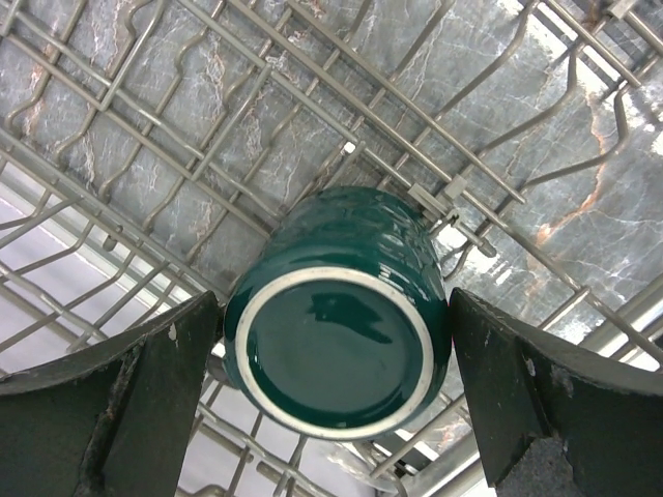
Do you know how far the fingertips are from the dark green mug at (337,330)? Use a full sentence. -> The distance separating the dark green mug at (337,330) from the fingertips is 18 mm.
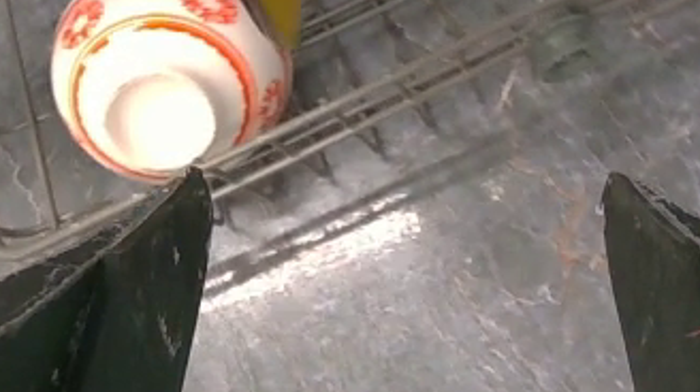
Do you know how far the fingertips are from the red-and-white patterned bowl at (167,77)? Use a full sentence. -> The distance separating the red-and-white patterned bowl at (167,77) from the fingertips is 229 mm.
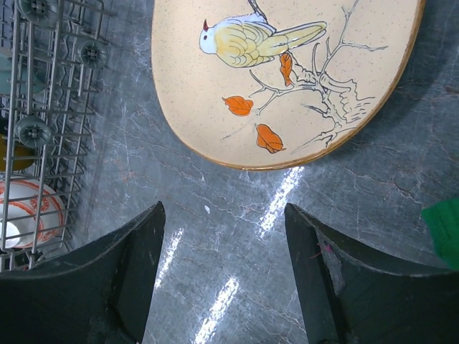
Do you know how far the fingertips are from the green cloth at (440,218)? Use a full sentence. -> The distance separating the green cloth at (440,218) from the fingertips is 98 mm.
